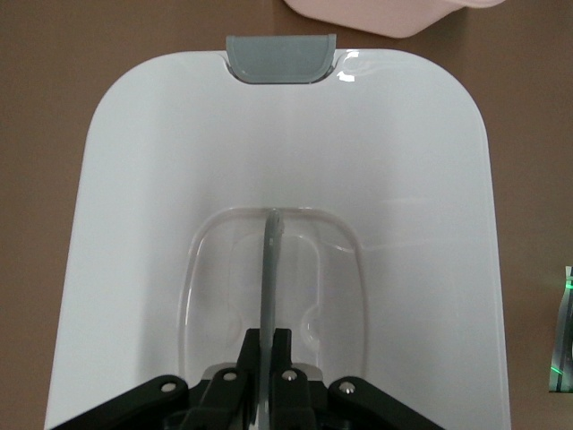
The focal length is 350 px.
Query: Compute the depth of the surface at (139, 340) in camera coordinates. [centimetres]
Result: ~17.8 cm
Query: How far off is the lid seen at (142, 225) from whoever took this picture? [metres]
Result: ~0.189 m
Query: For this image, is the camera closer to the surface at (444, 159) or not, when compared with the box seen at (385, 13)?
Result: yes
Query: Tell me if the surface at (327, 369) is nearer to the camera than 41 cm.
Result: yes
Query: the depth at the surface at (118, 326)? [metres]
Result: ~0.176 m
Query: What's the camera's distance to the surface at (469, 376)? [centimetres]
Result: ~16.4 cm
